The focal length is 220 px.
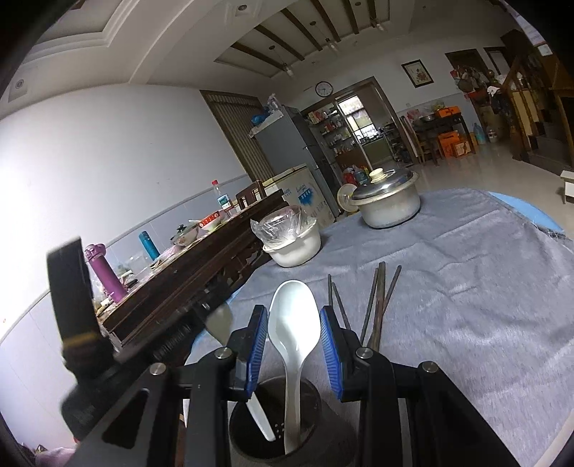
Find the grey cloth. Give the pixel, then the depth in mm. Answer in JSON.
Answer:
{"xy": [466, 287], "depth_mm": 240}

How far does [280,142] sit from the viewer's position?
2.879 metres

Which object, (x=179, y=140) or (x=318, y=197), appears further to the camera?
(x=318, y=197)

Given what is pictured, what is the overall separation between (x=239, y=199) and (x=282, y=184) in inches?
17.24

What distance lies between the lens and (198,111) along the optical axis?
216.0 centimetres

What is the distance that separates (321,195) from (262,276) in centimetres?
227.8

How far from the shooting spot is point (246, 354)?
8.1 centimetres

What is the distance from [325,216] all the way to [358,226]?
2.031 metres

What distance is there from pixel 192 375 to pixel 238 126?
3.387 meters

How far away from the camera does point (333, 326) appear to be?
10.1cm

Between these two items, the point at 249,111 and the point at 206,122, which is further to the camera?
the point at 249,111

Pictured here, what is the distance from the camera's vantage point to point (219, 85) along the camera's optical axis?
98.70 inches

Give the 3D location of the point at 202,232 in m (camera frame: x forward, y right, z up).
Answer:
(0.992, -0.421, 0.100)

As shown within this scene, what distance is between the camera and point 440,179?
7.758 feet

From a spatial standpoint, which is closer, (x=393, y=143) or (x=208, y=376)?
(x=208, y=376)

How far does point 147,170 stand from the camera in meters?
1.494

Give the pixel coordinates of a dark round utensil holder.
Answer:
(276,420)

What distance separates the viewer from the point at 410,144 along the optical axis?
363.8 centimetres

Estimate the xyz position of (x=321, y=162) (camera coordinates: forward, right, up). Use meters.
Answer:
(3.091, 0.458, 1.369)
